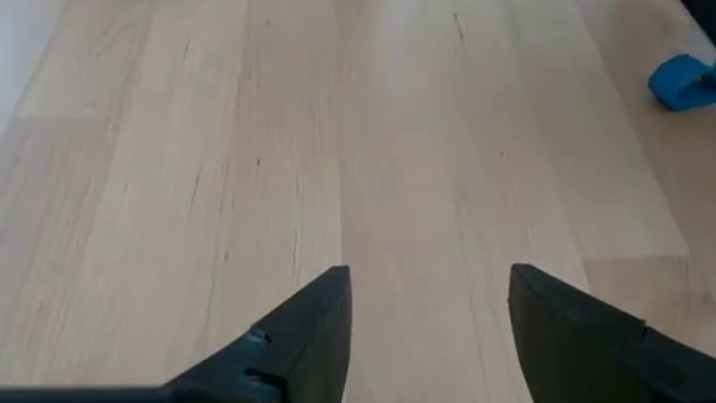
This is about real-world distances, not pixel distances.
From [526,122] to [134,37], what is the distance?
0.646ft

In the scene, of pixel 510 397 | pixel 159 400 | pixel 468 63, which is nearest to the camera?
pixel 159 400

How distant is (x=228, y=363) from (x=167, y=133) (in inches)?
6.66

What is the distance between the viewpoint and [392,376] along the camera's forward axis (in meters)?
0.158

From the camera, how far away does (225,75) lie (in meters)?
0.235

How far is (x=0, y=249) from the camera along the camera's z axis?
180 millimetres

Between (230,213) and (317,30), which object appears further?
(317,30)

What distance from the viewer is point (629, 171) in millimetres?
210

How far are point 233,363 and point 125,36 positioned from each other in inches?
9.12

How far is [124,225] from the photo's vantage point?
18.7cm

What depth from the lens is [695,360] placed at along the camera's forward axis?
0.061 metres

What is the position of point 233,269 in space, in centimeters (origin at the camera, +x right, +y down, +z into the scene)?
(-4.5, 2.5, 17.8)

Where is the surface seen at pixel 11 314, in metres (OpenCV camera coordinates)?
(-0.116, 0.038, 0.167)

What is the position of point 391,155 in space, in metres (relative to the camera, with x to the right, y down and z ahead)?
(0.015, -0.020, 0.211)

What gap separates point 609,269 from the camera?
18.2 cm

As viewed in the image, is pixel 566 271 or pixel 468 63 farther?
pixel 468 63

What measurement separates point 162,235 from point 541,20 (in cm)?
22.7

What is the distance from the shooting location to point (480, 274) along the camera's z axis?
180 millimetres

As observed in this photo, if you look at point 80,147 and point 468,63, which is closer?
point 80,147

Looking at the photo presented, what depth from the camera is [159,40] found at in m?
0.247

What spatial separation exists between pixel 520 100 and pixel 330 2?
4.65 inches

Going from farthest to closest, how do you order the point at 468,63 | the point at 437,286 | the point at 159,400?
the point at 468,63, the point at 437,286, the point at 159,400

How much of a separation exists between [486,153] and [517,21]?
102 mm
